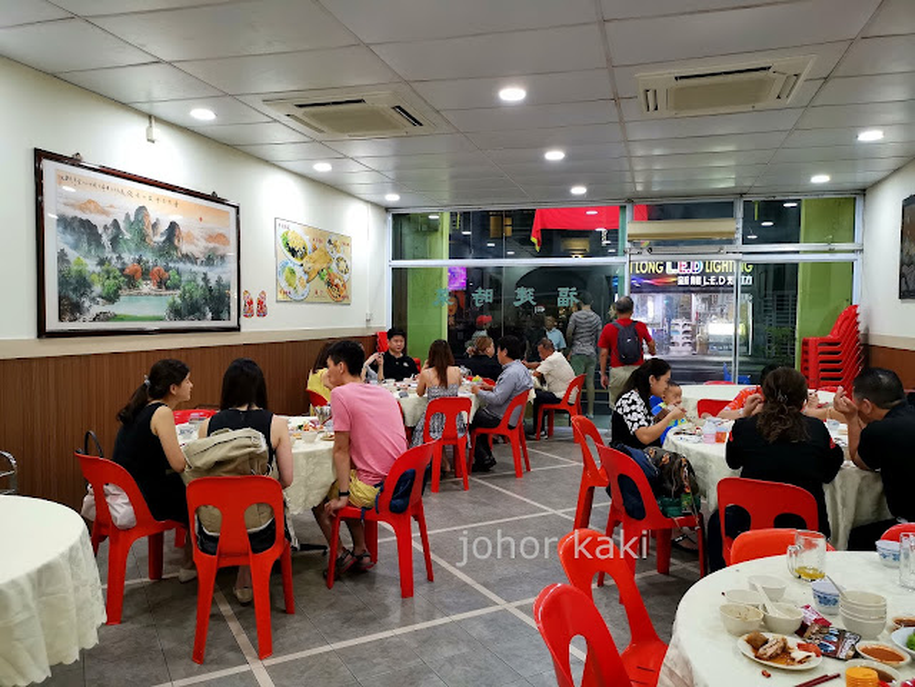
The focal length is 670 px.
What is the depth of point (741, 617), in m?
1.653
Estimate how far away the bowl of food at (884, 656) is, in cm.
155.9
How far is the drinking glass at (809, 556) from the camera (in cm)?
201.2
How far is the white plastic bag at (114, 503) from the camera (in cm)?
333.4
